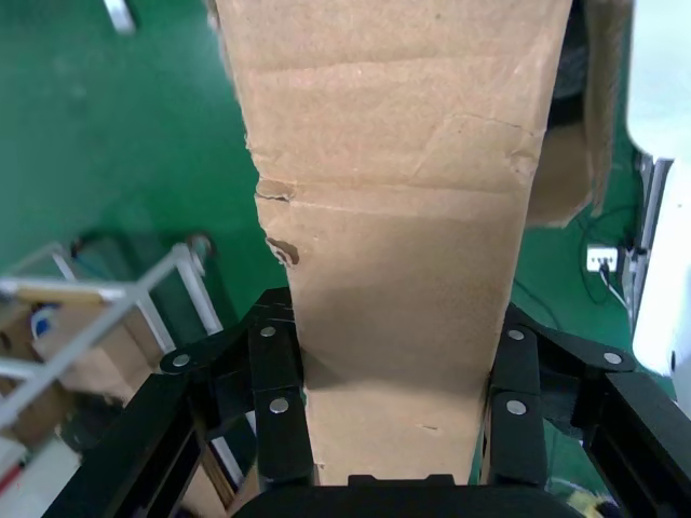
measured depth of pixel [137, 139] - 1.630 m
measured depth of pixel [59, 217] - 2.066 m
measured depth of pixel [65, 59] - 1.528 m
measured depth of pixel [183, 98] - 1.457 m
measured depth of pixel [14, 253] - 2.350 m
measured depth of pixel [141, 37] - 1.373 m
